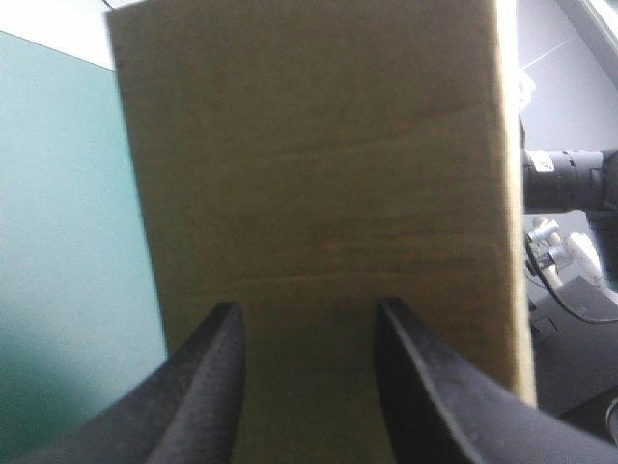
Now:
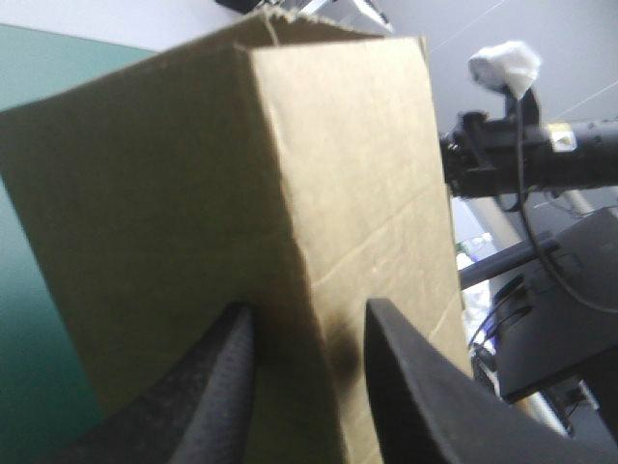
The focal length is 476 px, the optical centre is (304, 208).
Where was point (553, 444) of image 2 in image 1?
on the gripper
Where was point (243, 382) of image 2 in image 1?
on the gripper
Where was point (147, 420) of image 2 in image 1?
on the gripper
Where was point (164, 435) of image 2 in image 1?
on the gripper
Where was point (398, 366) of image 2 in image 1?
on the gripper
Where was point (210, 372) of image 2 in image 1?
on the gripper
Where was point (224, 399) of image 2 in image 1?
on the gripper
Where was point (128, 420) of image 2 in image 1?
on the gripper
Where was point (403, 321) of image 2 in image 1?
on the gripper
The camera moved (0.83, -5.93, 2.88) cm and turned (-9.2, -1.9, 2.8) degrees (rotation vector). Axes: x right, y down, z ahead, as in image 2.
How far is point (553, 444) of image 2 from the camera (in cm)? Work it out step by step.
In image 1: it moves with the camera, so can't triangulate
Depth by eye: about 6.0 cm
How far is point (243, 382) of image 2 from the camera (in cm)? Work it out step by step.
In image 1: it moves with the camera, so can't triangulate
Depth by eye: about 10.1 cm
